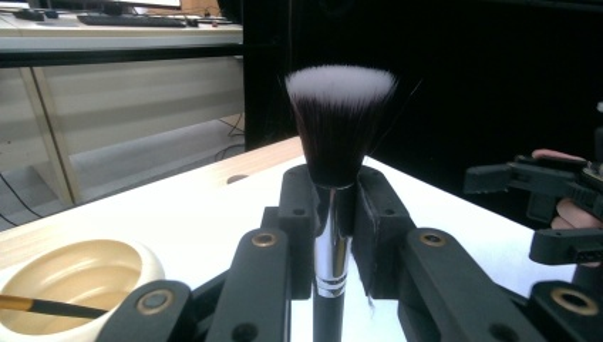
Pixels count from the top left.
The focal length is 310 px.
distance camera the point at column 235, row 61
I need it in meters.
1.802
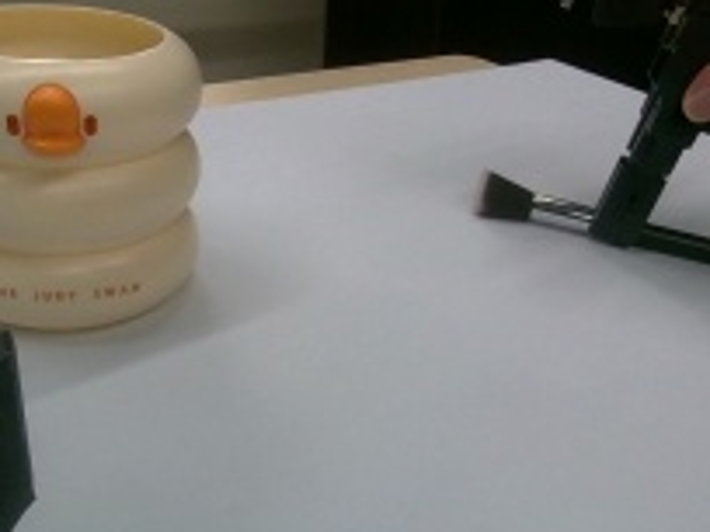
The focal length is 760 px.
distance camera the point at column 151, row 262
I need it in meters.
0.275
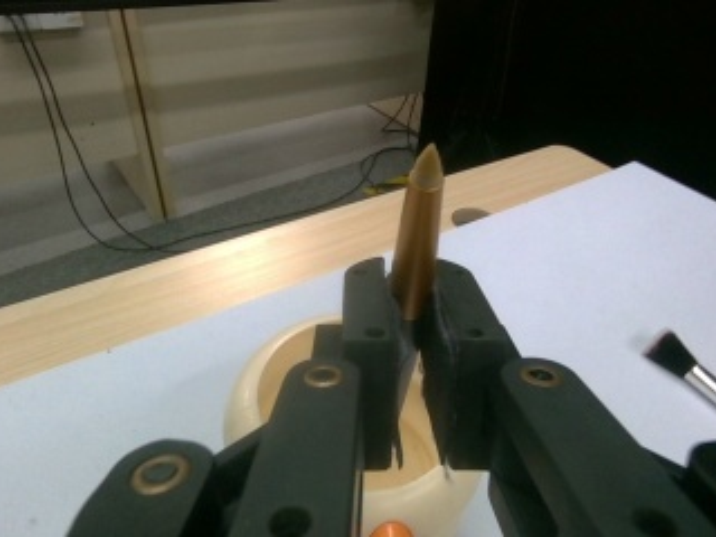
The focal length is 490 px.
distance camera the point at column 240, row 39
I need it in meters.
1.362
